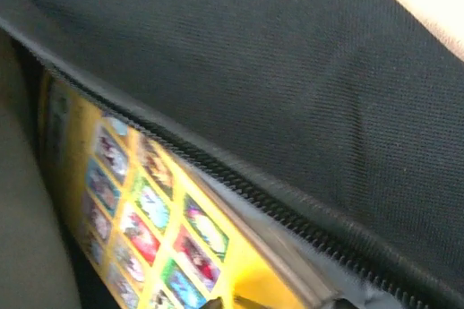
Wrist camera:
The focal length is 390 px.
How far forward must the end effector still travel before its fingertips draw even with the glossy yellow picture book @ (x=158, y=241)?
30 mm.
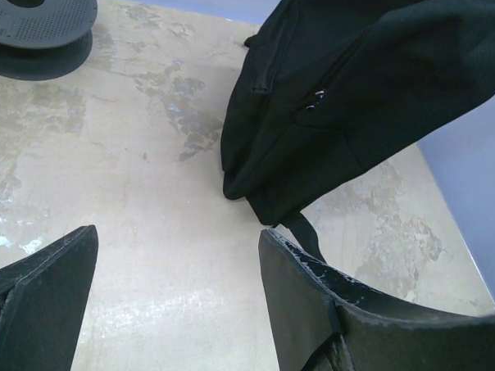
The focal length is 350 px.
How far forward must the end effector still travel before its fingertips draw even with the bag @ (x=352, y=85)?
200 mm.
